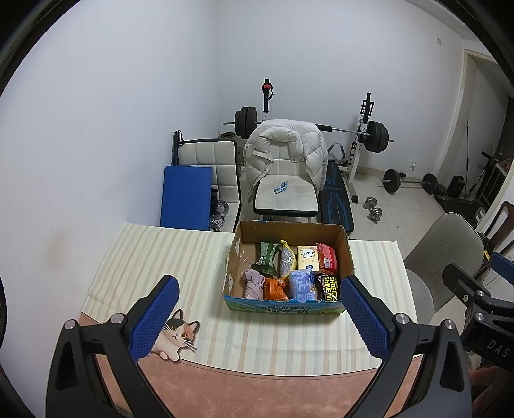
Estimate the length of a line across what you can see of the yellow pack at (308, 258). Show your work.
Actual size ≈ 6.9 cm
Edge pixels: (296, 258), (318, 258)
Apparent size = 318 - 296 = 22 px
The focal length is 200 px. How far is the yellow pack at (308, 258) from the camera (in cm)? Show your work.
Distance = focal length * actual size / apparent size = 200 * 6.9 / 22 = 62.7 cm
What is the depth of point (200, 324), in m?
0.503
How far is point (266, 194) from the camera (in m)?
1.404
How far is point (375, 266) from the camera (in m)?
0.621
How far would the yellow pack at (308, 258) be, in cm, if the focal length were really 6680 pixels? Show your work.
Distance = focal length * actual size / apparent size = 6680 * 6.9 / 22 = 2095.1 cm
